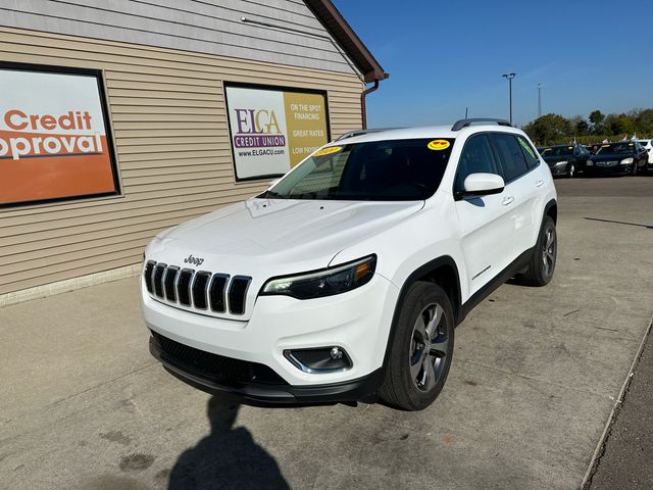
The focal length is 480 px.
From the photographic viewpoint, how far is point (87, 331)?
463cm

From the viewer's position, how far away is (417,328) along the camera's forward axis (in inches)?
109

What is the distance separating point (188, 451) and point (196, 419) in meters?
0.32

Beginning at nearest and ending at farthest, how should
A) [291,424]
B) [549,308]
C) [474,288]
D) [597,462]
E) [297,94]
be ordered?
[597,462]
[291,424]
[474,288]
[549,308]
[297,94]

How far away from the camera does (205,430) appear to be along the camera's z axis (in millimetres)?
2854

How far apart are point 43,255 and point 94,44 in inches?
109

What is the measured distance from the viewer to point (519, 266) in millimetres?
4422

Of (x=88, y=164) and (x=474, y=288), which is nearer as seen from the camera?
(x=474, y=288)

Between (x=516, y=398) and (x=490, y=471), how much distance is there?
0.75m

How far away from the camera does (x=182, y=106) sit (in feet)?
23.7

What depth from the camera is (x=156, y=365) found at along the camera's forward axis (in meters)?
3.78

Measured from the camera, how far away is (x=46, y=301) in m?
5.72

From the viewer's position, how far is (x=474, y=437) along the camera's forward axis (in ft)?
8.66

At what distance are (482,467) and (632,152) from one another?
870 inches

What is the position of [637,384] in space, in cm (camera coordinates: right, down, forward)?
(201, 90, 309)

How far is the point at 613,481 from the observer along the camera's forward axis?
7.42 feet

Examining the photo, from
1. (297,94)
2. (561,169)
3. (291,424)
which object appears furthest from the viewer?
(561,169)

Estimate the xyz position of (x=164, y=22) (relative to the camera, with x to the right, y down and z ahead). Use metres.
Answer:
(-2.35, -3.22, 6.94)

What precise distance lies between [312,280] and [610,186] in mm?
17565

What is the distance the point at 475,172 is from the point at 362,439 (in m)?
2.21

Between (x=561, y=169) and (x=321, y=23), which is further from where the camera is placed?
(x=561, y=169)

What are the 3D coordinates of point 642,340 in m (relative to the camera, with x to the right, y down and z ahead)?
(2.47, 0.75, 3.74)

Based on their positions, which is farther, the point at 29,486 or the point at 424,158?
the point at 424,158
